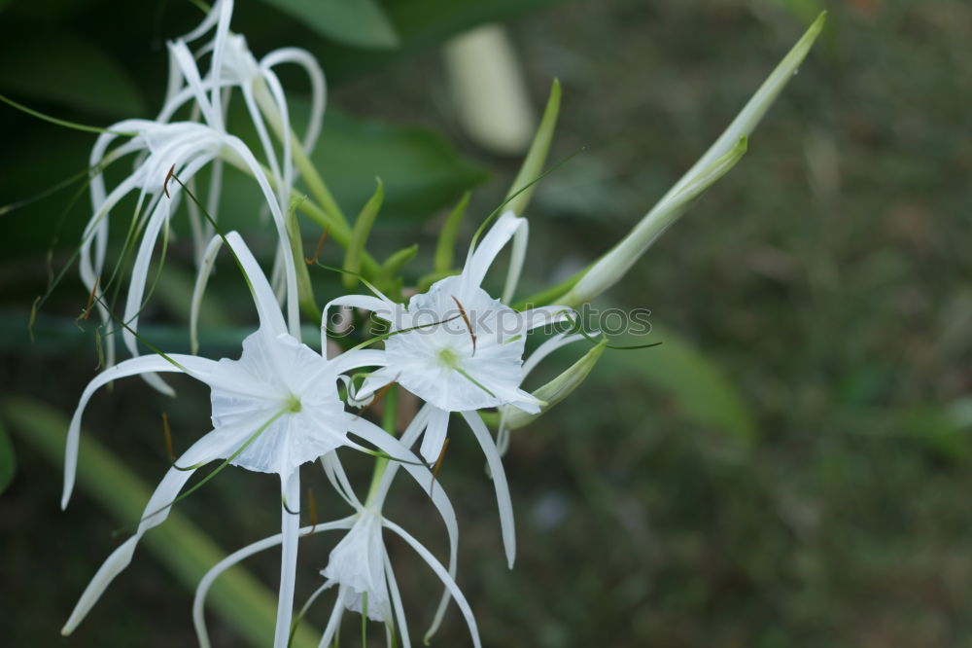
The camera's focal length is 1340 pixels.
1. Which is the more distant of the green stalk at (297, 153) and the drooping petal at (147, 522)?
The green stalk, it's more distant.
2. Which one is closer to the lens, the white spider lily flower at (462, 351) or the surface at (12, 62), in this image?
I'd say the white spider lily flower at (462, 351).
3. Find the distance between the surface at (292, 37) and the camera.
Estimated at 0.909m.
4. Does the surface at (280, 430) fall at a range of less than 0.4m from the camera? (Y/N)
N
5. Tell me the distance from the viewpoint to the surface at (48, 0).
0.809m.
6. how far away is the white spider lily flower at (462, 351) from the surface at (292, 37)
approx 0.431m
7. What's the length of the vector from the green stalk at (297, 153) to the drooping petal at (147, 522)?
Roughly 0.212m in a straight line.
